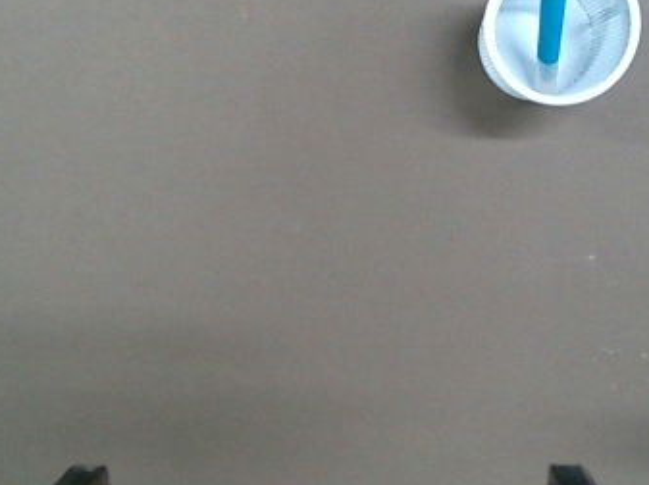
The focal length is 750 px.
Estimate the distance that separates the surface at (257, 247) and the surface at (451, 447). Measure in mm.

216 millimeters

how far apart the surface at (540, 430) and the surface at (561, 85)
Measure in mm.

260 millimeters

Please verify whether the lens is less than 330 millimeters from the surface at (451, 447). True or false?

false

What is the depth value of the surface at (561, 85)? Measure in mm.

505 millimeters

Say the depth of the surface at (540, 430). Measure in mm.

567 millimeters

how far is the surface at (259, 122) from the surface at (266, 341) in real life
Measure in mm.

167 millimeters

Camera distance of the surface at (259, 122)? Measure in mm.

547 millimeters

